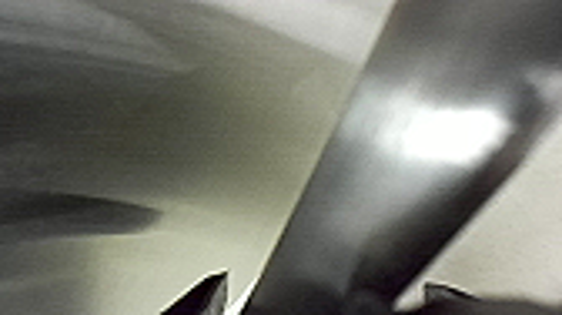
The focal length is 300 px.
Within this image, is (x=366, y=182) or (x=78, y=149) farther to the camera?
(x=78, y=149)

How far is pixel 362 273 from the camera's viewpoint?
0.287 ft

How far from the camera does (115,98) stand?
0.112 meters

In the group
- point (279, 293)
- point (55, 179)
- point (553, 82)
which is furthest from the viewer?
point (55, 179)

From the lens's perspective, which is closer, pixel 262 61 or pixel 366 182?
pixel 366 182

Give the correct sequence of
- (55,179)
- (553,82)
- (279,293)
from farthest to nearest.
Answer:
(55,179) > (279,293) > (553,82)

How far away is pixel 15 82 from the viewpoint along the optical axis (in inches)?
3.79

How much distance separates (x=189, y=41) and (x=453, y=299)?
115 millimetres

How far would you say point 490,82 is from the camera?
0.069 metres

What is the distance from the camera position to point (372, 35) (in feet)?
0.518

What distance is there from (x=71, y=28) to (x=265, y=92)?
0.262 feet

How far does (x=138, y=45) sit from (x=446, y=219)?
0.367 feet

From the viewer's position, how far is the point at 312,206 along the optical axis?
8.5 centimetres

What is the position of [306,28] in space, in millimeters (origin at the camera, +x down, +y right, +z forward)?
(-58, 12, 136)

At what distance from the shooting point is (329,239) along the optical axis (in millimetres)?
87

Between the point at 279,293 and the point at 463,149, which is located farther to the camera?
the point at 279,293

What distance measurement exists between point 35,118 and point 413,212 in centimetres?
12.4

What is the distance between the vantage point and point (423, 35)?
2.85 inches

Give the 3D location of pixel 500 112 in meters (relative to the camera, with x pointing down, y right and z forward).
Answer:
(-0.011, 0.053, 0.073)

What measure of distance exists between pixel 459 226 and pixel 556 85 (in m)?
0.041

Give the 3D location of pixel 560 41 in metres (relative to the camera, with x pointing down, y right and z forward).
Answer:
(-0.025, 0.062, 0.067)

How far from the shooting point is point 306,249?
9.0 centimetres

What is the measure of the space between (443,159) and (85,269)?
17.8 cm
